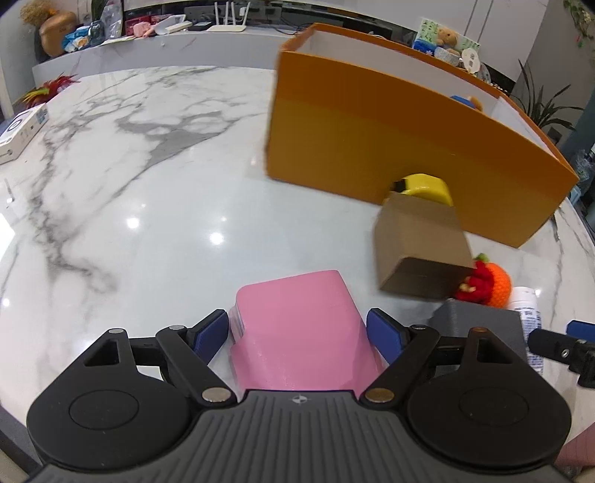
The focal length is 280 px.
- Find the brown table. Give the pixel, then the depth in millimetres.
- No brown table in this image
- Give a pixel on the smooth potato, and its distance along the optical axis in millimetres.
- No smooth potato in this image
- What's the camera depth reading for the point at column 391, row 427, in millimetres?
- Roughly 46 mm
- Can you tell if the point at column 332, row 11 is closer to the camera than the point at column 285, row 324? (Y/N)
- N
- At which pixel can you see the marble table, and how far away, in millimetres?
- column 156, row 193, 207 mm
